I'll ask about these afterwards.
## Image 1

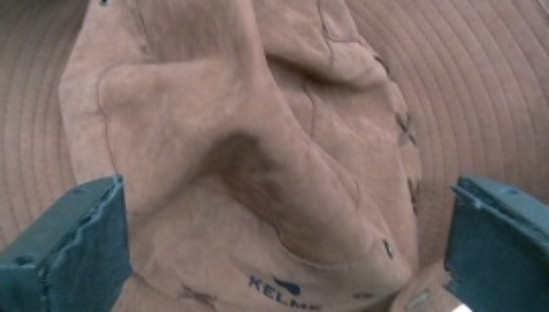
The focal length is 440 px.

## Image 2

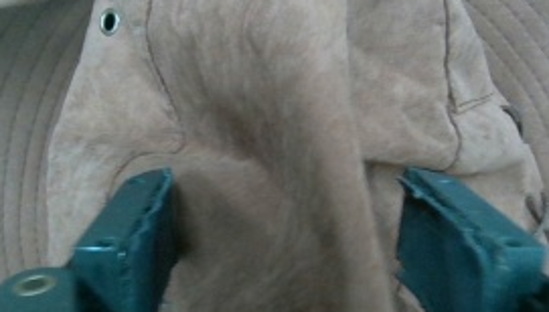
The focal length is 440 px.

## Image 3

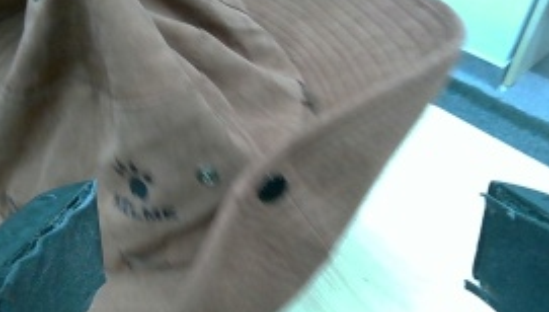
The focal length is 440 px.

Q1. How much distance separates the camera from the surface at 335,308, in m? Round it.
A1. 0.38

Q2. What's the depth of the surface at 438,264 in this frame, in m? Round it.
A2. 0.41

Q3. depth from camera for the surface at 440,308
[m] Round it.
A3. 0.38

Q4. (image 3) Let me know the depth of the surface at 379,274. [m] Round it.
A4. 0.41

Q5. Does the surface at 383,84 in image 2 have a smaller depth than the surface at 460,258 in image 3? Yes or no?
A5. yes

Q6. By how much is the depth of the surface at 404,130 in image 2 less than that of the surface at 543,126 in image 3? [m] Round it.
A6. 1.33

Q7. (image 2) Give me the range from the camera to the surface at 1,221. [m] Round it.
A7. 0.17

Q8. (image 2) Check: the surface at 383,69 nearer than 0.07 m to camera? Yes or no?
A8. no

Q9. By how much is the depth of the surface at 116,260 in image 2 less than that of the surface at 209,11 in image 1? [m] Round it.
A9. 0.09

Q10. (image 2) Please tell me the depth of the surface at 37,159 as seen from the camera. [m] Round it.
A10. 0.18

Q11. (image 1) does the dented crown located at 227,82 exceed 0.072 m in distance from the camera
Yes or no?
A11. yes

